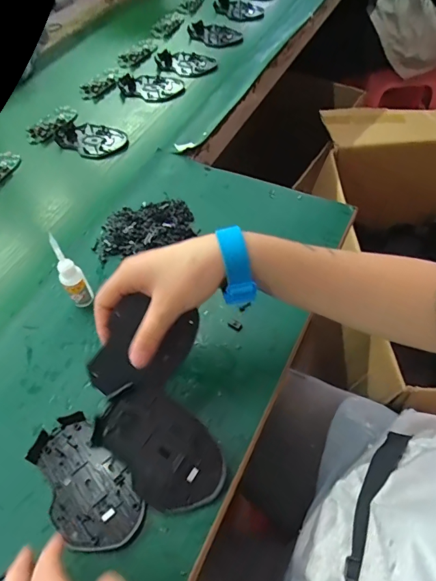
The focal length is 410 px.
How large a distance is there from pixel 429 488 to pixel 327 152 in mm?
666

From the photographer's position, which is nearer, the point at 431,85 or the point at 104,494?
the point at 104,494

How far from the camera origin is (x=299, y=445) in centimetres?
50.1

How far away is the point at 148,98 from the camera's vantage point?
724 mm

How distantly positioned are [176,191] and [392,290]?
32.6 cm

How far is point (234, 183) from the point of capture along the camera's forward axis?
0.564m

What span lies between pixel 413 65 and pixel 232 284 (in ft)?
4.204

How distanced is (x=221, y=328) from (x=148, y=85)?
1.734 feet

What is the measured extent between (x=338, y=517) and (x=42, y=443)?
10.55 inches

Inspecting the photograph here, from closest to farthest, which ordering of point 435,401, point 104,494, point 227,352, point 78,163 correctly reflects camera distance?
point 104,494 < point 227,352 < point 435,401 < point 78,163

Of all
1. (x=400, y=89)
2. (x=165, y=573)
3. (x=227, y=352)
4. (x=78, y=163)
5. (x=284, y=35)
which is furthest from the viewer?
(x=400, y=89)

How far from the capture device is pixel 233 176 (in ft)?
1.873

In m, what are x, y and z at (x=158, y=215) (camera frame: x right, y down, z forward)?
(-0.075, -0.094, 0.521)

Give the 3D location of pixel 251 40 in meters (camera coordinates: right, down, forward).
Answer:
(0.068, -0.500, 0.827)

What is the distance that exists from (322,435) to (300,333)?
16.1cm

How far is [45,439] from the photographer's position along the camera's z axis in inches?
14.65

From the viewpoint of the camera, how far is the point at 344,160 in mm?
845

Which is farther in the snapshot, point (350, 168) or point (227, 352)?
point (350, 168)

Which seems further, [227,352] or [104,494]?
[227,352]

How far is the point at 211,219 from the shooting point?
528 millimetres

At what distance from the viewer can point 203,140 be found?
25.01 inches

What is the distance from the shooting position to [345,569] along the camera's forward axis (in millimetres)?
330

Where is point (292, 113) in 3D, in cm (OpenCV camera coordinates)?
(15.4, -36.4, 85.2)
